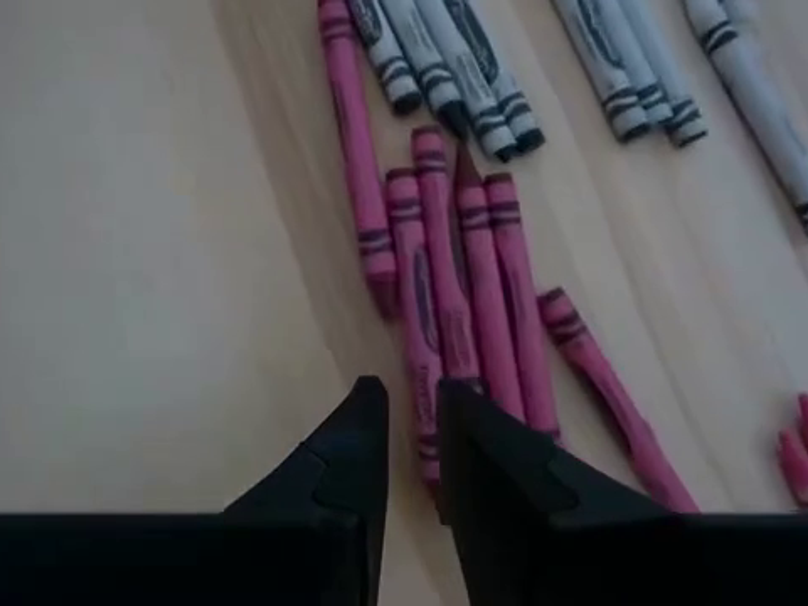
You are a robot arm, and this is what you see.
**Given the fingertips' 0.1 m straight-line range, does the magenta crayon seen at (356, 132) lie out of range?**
no

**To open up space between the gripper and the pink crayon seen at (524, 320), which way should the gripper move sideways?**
left

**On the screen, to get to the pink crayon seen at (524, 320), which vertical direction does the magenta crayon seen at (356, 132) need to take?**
down

